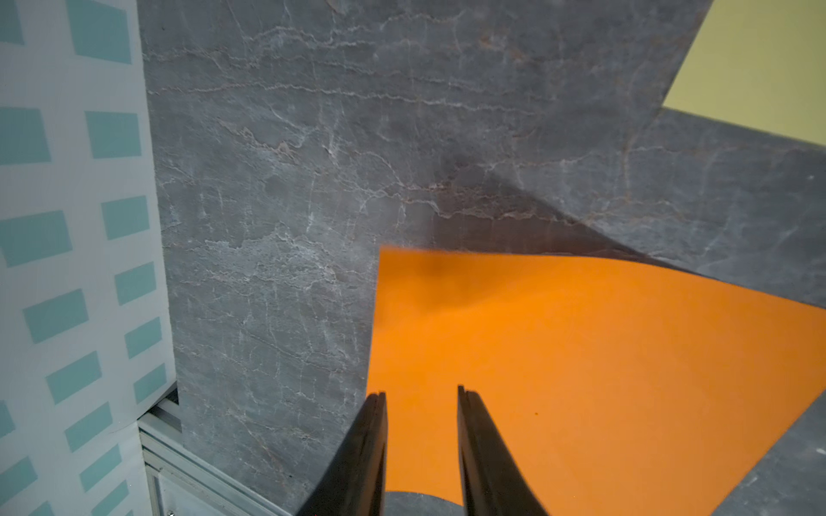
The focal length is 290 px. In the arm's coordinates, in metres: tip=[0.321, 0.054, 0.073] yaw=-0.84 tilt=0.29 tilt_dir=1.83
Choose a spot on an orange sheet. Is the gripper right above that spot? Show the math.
Orange sheet: at (643, 375)
Where the gripper would land: (447, 309)
Gap right in the image ≈ 0.092 m
Gap up in the image ≈ -0.017 m
Image right, in the arm's axes = (cos(yaw), sin(yaw)) = (cos(-0.84), sin(-0.84)) = (0.667, -0.745)
Image up, in the arm's axes = (-sin(yaw), cos(yaw)) = (0.745, 0.667)
Move = gap right * image right + gap up * image up = 0.092 * (0.667, -0.745) + (-0.017) * (0.745, 0.667) = (0.049, -0.080) m
Goal = tip + move = (0.321, 0.054) + (0.049, -0.080) = (0.370, -0.026) m
Length of the move = sqrt(0.049^2 + (-0.080)^2) = 0.094 m
Lined up (within 0.02 m)? 0.094 >= 0.02, so no
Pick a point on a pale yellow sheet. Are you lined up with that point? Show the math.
Pale yellow sheet: at (750, 79)
Where the gripper would land: (447, 309)
Gap right in the image ≈ 0.097 m
Gap up in the image ≈ 0.097 m
Image right, in the arm's axes = (cos(yaw), sin(yaw)) = (cos(-0.84), sin(-0.84)) = (0.667, -0.745)
Image up, in the arm's axes = (-sin(yaw), cos(yaw)) = (0.745, 0.667)
Move = gap right * image right + gap up * image up = 0.097 * (0.667, -0.745) + 0.097 * (0.745, 0.667) = (0.137, -0.008) m
Goal = tip + move = (0.321, 0.054) + (0.137, -0.008) = (0.458, 0.046) m
Length of the move = sqrt(0.137^2 + (-0.008)^2) = 0.137 m
Lined up (within 0.02 m)? 0.137 >= 0.02, so no
